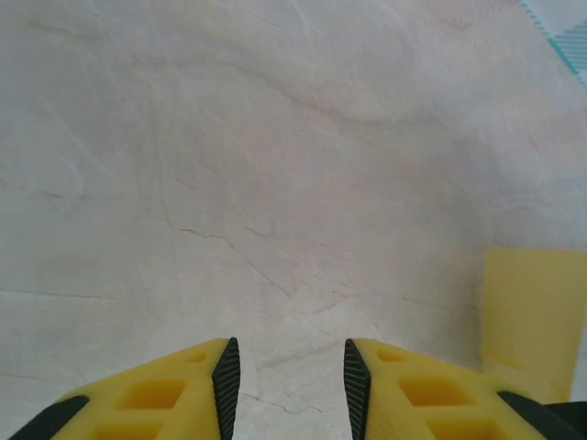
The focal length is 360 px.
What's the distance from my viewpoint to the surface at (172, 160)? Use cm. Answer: About 21.5cm
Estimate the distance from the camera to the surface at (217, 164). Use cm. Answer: About 23.0cm
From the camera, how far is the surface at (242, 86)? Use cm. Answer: About 24.6cm
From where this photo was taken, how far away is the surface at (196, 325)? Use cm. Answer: About 21.1cm
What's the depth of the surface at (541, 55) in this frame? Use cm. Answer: About 49.8cm
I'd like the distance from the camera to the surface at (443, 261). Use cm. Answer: About 33.4cm
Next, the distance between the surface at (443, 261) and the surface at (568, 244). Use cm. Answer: About 26.3cm
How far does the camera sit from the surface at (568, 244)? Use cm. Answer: About 47.0cm
